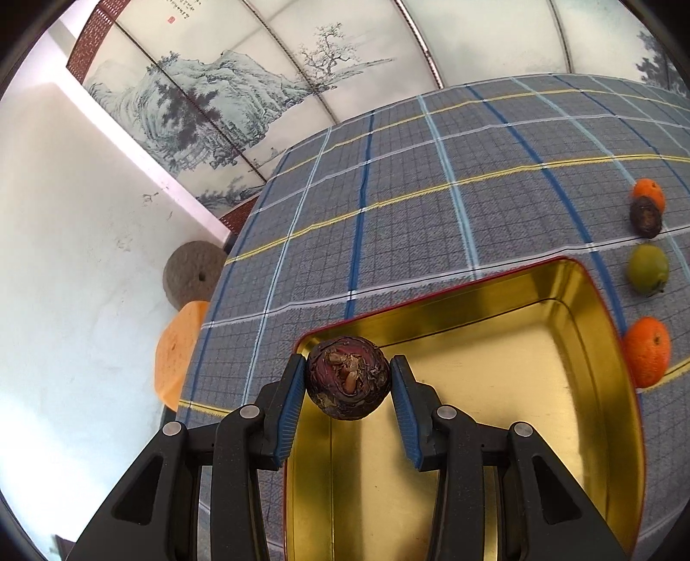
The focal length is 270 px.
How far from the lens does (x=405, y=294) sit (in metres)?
0.197

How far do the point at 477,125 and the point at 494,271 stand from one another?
238mm

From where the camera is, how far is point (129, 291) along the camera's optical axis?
3.401ft

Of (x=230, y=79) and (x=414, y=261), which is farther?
(x=230, y=79)

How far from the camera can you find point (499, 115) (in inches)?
10.29

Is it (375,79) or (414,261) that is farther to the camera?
(375,79)

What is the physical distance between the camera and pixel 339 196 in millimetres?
318

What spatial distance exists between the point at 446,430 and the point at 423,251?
0.163m

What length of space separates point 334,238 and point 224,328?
6.61 inches

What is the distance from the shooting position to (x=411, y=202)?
0.248 m

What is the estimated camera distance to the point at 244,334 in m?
0.267

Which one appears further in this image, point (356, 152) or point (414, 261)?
point (356, 152)

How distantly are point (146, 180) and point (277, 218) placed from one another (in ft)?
4.680

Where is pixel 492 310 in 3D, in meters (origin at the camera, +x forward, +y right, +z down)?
(0.145, 0.090, 0.011)

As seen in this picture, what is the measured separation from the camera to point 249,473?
0.170ft

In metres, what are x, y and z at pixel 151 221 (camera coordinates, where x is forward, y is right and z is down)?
(1.174, -1.107, -0.407)

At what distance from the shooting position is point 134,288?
1.065 meters

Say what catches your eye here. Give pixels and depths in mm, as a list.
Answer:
- gold tray [496, 371]: 135 mm
- dark chestnut-like fruit [347, 378]: 103 mm
